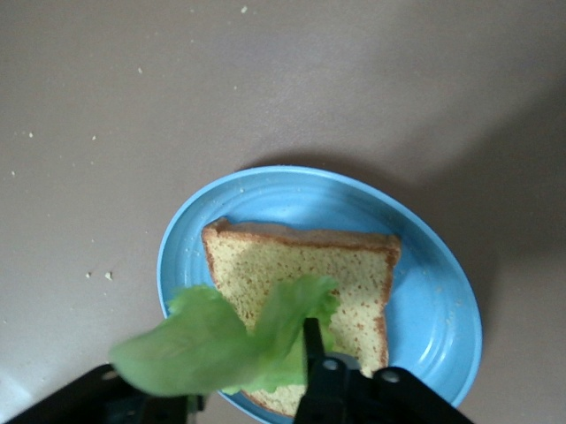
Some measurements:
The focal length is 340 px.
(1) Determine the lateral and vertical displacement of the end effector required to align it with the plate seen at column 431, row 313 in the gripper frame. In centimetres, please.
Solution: Right by 9 centimetres and up by 0 centimetres
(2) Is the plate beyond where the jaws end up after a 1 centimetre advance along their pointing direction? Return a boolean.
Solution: True
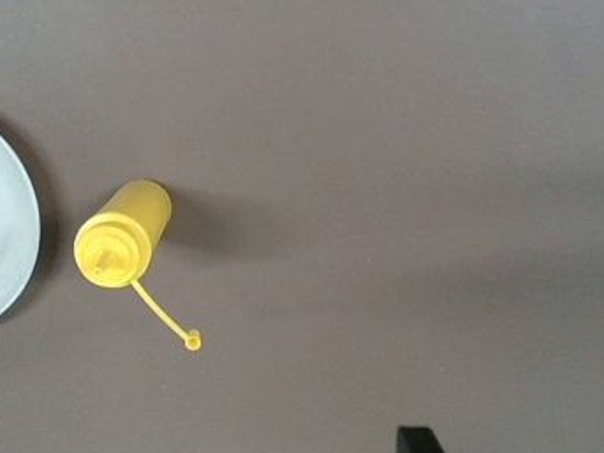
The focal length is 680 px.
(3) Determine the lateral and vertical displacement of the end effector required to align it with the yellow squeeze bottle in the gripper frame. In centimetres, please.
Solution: Left by 7 centimetres and up by 0 centimetres
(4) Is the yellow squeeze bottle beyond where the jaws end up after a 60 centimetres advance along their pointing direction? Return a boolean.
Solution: False
